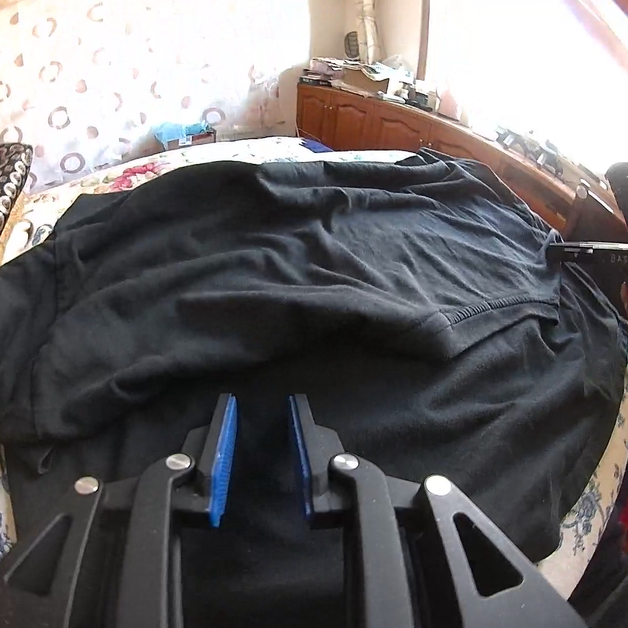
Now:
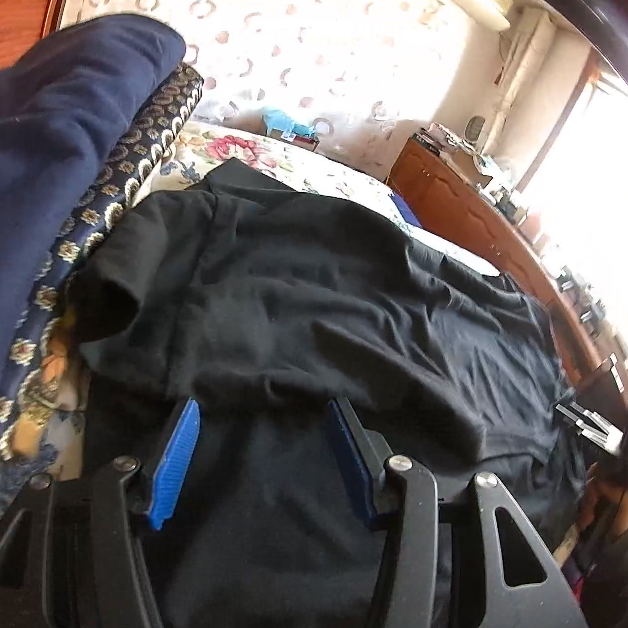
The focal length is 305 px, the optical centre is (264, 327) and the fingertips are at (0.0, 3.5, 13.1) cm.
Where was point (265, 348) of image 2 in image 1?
[125, 351]
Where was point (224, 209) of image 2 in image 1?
[62, 247]
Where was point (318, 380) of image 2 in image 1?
[169, 357]
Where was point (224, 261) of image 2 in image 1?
[78, 292]
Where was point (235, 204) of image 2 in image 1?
[71, 237]
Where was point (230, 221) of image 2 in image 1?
[70, 255]
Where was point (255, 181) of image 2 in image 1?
[98, 203]
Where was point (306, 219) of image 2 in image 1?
[144, 209]
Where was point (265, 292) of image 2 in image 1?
[110, 299]
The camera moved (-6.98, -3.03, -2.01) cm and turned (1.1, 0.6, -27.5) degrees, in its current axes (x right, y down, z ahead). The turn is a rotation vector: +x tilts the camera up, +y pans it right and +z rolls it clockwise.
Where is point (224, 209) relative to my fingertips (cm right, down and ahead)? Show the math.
Match in image 1: (62, 247)
Lens distortion: too large to triangulate
Depth by eye: about 18.3 cm
Right of the camera: about -2.6 cm
Down from the camera: about -7.5 cm
From the fingertips = (right, down, depth) - fingertips = (-2.6, -7.5, 18.3) - (0.0, 3.5, 13.1) = (-2.6, -11.0, 5.2) cm
Is that point where the fingertips would close? no
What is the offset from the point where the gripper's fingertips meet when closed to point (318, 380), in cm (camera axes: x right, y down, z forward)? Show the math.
Match in image 1: (169, 357)
Lens distortion: small
Without the rotation = (169, 357) rotated by (-1.1, -0.6, 27.5) degrees = (161, 315)
Shift in x = 161 - 318 = -157 px
Pixels from centre = 161 - 264 = -103 px
Depth = (focal length * move right - pixels from centre * move ahead) / shift = (305 * (-6.98) - (-103) * (-2.01)) / (-157) = (-2128.9 - 207.03) / (-157) = -2335.93 / (-157) = 14.9 cm
Right of the camera = (x - centre x) * depth / focal length = (318 - 264) * 14.9 / 305 = 2.6 cm
Down from the camera = (y - centre y) * depth / focal length = (380 - 327) * 14.9 / 305 = 2.6 cm
From the fingertips = (right, down, depth) - fingertips = (2.6, 2.6, 14.9) - (0.0, 3.5, 13.1) = (2.6, -0.9, 1.8) cm
Is that point where the fingertips would close? no
